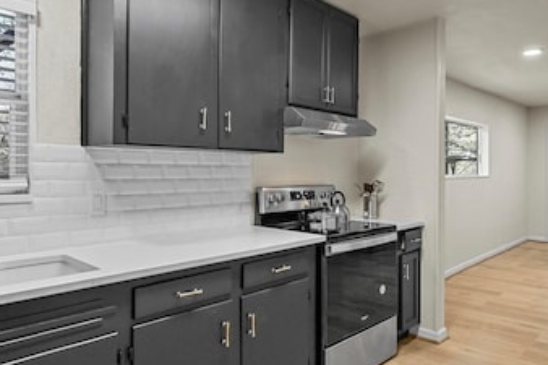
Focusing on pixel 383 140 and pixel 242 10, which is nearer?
pixel 242 10

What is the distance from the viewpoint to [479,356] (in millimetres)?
3098

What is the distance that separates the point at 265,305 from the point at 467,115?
476 cm

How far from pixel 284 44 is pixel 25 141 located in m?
1.54

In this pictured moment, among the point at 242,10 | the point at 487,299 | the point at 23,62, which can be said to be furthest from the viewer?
the point at 487,299

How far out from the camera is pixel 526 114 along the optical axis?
7636 mm

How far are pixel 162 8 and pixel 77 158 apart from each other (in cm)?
84

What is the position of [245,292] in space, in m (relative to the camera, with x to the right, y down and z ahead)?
(-0.13, 0.53, 2.21)

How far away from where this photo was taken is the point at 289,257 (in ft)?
7.95

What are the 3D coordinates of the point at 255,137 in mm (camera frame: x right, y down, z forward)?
(-96, -268, 2629)

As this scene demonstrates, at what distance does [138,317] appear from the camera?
183 centimetres

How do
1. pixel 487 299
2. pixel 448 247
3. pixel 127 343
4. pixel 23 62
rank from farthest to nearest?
pixel 448 247 → pixel 487 299 → pixel 23 62 → pixel 127 343

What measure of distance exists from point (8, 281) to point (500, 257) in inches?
252

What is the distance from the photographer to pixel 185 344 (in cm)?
198

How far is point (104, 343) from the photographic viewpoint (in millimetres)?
1735

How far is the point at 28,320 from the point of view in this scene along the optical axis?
1.56 metres

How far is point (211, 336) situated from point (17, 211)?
1030mm

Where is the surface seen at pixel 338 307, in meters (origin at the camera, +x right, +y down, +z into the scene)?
(0.40, 0.75, 2.69)

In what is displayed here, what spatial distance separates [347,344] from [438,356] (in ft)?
2.79

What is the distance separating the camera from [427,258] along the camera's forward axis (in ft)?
11.3

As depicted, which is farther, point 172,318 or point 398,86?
point 398,86

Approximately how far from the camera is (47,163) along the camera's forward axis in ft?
7.23
